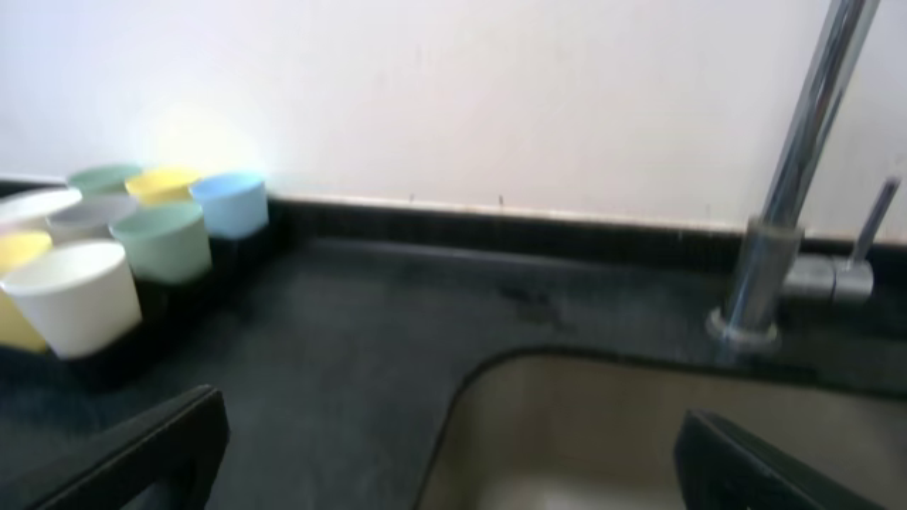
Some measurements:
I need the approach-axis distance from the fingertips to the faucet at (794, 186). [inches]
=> 9.7
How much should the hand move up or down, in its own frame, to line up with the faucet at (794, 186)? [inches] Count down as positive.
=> 1.3
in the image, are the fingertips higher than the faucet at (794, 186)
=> no
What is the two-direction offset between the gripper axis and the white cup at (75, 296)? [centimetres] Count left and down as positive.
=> (27.0, 10.1)
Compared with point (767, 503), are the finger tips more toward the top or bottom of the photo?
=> top
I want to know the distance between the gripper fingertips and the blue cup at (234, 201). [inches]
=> 17.6
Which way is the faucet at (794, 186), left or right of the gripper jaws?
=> right
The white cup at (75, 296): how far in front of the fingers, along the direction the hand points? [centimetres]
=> 20.0
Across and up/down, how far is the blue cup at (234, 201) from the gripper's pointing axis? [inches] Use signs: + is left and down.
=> (9.0, 3.8)
